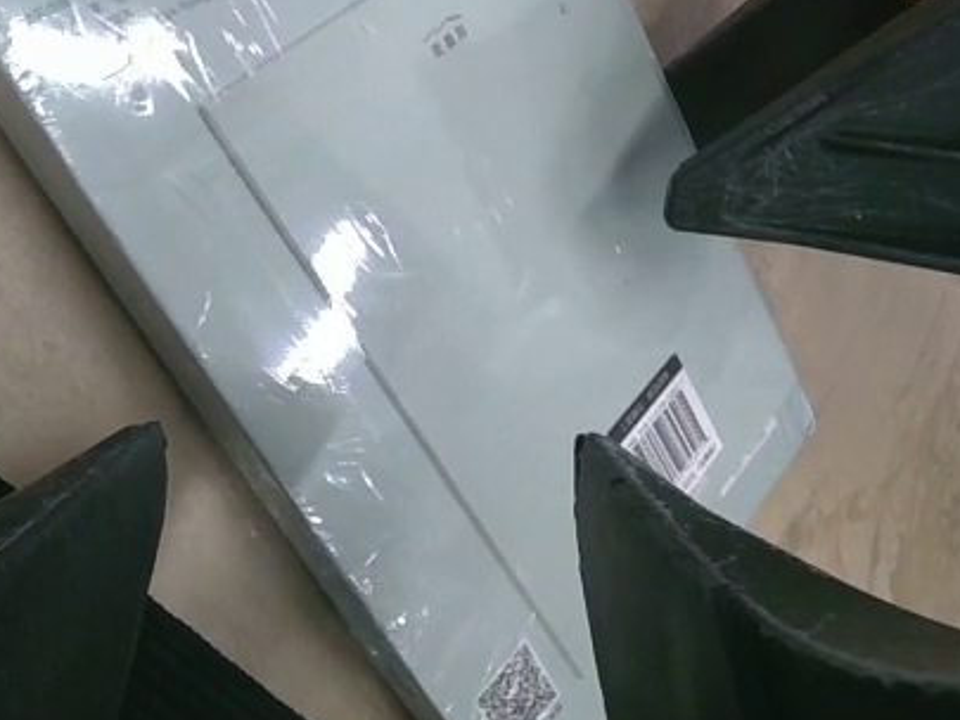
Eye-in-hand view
Operator: Fingertips to the white barcode label at x=674, y=434, what's the distance (centimeters)?
Robot: About 12.1cm.
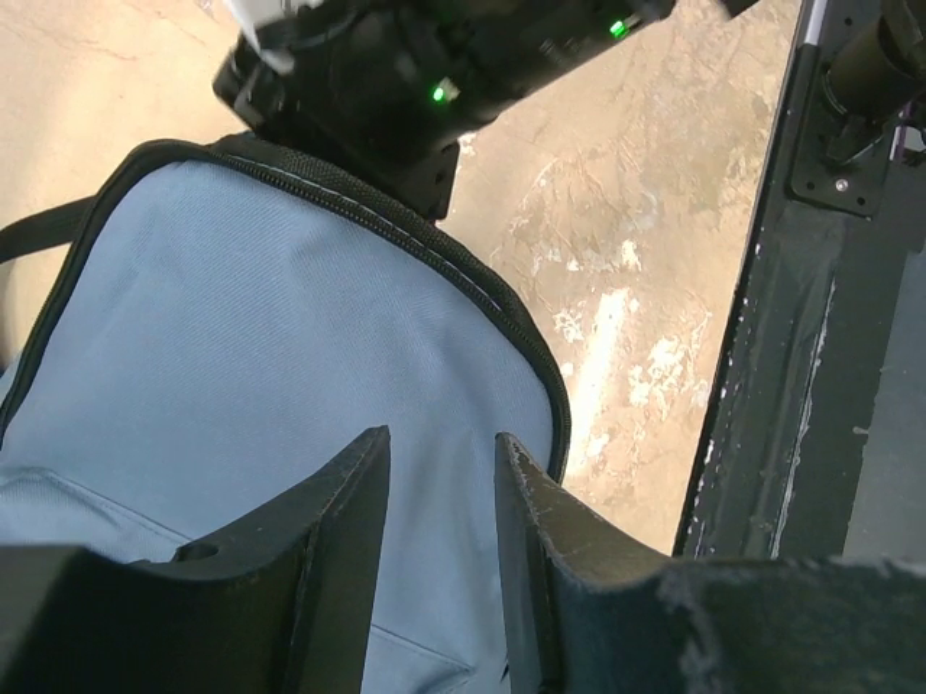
Operator: Fingertips to the strap, what's the distance (centimeters)?
Robot: About 39.3cm.
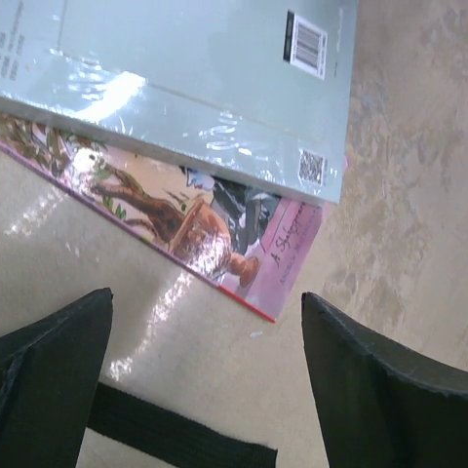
Operator: Fingertips to the white barcode label at x=308, y=56, what's the distance (centimeters)?
Robot: About 16.8cm.
